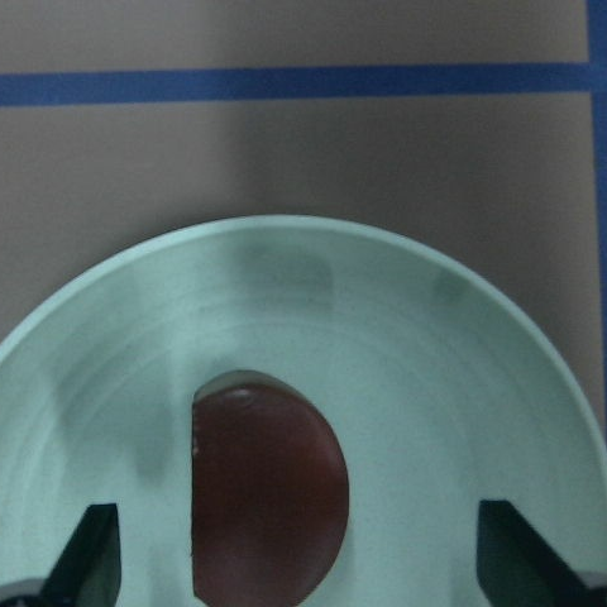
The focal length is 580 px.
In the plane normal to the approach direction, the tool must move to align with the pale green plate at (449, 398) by 5 cm right and 2 cm up.
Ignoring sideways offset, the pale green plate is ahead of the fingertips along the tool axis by 3 cm.
